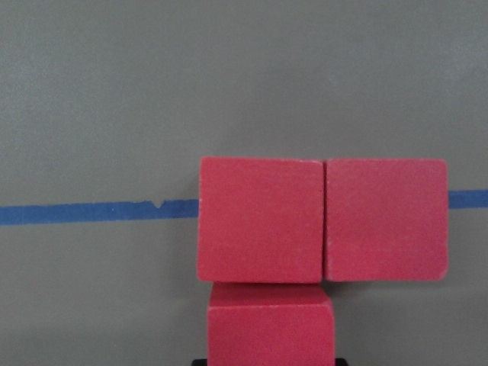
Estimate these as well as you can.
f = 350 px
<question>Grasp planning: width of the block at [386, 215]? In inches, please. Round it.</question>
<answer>The real-world width of the block at [386, 215] is close to 2 in.</answer>
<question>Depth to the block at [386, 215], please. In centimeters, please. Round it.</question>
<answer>The block at [386, 215] has a depth from the camera of 14 cm.</answer>
